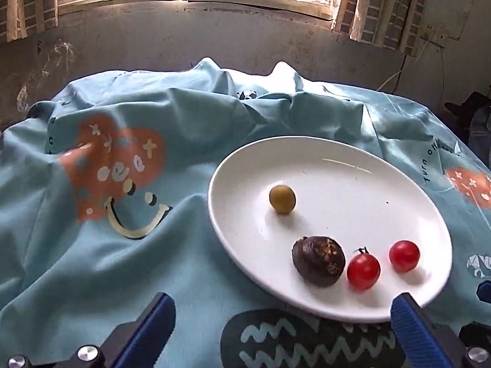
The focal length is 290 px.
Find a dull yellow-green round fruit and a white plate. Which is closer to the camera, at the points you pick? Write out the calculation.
Dull yellow-green round fruit: pixel (280, 196), depth ≈ 28.0 cm
White plate: pixel (353, 198), depth ≈ 33.3 cm
Compare the depths: 28.0 < 33.3
Closer to the camera: dull yellow-green round fruit
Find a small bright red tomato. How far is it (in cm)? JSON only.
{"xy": [404, 252], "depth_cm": 24.9}
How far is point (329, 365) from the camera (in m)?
0.188
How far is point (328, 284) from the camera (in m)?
0.223
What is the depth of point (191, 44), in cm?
84.0
